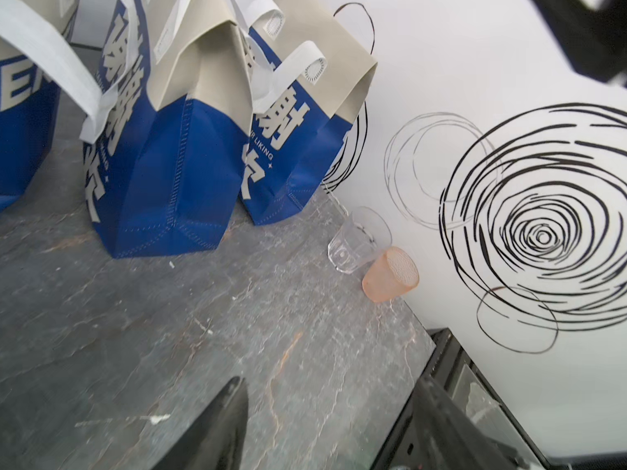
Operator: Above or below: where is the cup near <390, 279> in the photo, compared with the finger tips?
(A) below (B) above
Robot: (B)
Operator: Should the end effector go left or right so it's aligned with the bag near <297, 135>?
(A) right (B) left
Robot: (B)
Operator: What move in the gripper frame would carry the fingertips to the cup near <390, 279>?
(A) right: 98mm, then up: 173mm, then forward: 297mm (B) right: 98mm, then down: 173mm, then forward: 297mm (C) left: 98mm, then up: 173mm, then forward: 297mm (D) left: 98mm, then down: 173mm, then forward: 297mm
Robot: (B)
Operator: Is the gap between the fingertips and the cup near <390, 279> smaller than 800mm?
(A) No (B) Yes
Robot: (B)
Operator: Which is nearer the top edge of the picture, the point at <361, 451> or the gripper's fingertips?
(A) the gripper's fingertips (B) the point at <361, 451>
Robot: (A)
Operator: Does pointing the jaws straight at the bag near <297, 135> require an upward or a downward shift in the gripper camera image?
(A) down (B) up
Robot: (B)
